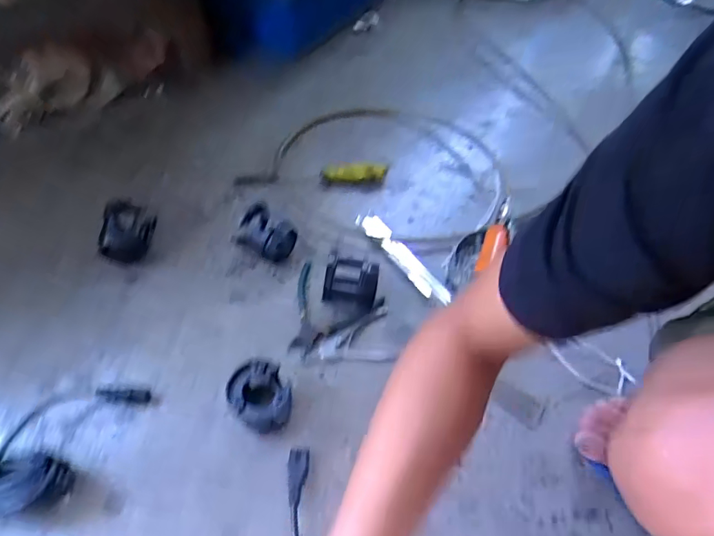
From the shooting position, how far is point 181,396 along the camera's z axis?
0.633 metres

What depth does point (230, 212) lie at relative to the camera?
30.77 inches

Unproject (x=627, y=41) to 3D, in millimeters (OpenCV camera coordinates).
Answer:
(741, -622, 1332)

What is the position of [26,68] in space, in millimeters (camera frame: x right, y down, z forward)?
(-571, -344, 840)

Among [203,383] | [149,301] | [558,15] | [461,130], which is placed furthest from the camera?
[558,15]

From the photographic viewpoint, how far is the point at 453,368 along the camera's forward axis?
14.09 inches

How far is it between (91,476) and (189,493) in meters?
0.116

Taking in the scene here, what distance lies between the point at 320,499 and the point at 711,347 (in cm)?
41.8

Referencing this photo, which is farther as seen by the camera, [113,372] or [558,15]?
[558,15]

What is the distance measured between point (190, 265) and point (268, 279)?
0.127 metres

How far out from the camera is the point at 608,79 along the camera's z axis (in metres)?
1.264

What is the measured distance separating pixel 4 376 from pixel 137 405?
193 millimetres

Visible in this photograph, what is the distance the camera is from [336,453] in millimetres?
583

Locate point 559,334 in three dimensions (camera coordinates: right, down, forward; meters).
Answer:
(0.140, 0.046, 0.337)

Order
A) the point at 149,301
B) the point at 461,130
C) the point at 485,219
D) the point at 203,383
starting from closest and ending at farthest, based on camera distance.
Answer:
the point at 203,383
the point at 149,301
the point at 485,219
the point at 461,130

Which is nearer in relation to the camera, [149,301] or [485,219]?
[149,301]

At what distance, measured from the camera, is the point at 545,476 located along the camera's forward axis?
0.589 metres

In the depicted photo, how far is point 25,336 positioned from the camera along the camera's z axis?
673 millimetres

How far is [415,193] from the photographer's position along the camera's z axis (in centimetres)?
86.8

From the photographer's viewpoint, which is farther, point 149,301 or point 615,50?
point 615,50

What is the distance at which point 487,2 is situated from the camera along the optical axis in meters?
1.473

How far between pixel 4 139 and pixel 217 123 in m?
0.485

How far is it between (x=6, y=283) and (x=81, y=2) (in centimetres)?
62.6
